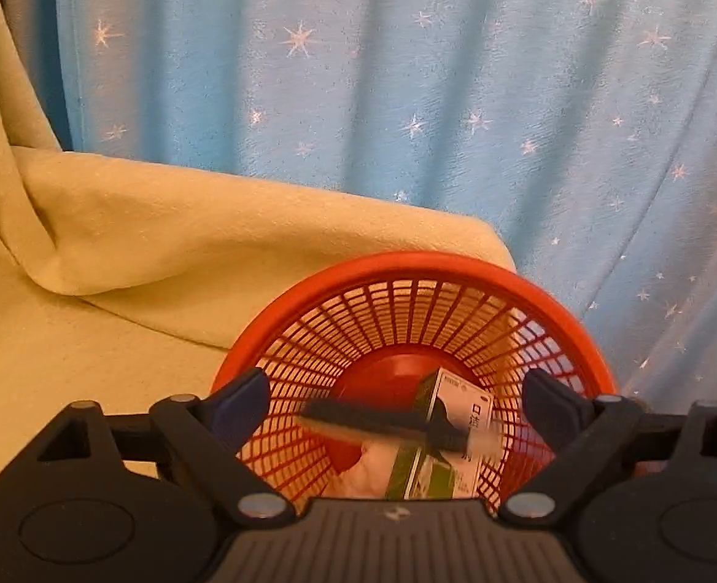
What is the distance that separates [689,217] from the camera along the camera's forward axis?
529mm

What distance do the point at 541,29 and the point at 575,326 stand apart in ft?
1.195

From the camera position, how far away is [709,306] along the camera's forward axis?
2.225 ft

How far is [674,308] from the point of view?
61.6 centimetres

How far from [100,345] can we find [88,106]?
280 millimetres

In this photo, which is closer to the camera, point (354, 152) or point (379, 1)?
point (379, 1)

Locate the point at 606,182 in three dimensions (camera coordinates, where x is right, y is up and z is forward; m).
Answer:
(0.289, 0.126, 0.477)

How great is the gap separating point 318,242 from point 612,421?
1.117 ft

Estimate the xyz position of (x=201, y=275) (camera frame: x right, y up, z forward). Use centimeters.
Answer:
(-15.2, 1.4, 42.9)

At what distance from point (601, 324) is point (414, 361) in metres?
0.447

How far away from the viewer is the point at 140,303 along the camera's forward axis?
1.497 feet

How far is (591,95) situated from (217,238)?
41.5 cm

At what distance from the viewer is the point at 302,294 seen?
0.810 ft

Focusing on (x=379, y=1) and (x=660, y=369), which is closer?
(x=379, y=1)

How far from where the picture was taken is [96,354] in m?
0.425

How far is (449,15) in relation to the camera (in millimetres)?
427

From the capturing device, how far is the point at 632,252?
57.7cm

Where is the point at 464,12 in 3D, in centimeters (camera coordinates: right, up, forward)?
(10.7, 29.8, 42.2)

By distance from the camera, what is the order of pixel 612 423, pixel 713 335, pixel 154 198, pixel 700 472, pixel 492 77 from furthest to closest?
pixel 713 335 > pixel 492 77 > pixel 154 198 > pixel 612 423 > pixel 700 472

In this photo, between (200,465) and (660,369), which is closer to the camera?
(200,465)

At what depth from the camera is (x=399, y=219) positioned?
1.338 feet

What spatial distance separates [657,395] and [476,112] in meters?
0.744

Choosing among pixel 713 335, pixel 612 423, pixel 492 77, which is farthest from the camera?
pixel 713 335
